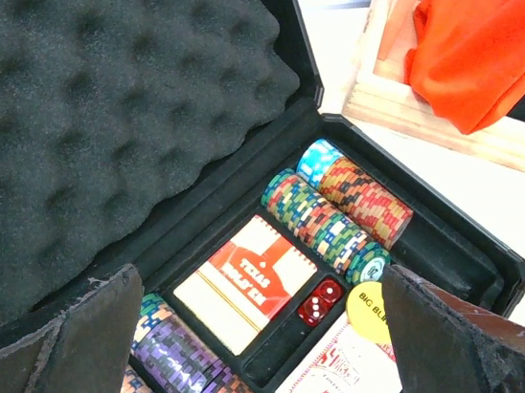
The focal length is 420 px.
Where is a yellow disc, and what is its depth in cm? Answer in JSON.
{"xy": [365, 298], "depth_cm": 31.5}
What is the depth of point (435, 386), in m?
0.103
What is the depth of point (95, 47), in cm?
25.2
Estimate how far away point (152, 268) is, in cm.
28.7
